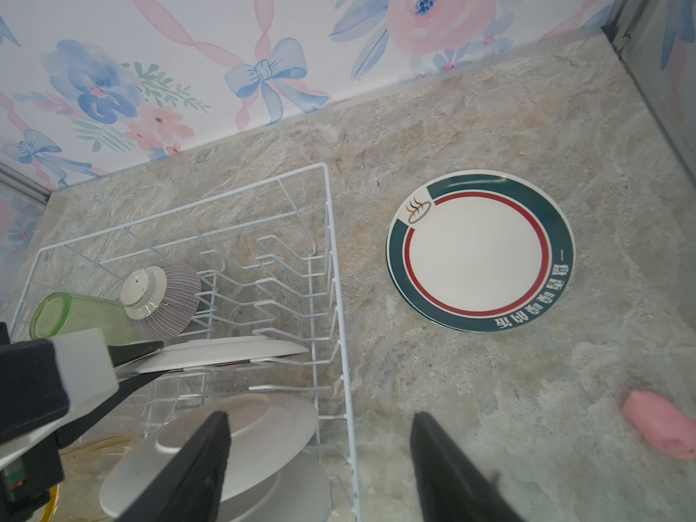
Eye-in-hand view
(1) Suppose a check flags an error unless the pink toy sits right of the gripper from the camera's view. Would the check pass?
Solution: yes
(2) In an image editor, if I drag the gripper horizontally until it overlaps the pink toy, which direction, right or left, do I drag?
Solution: right
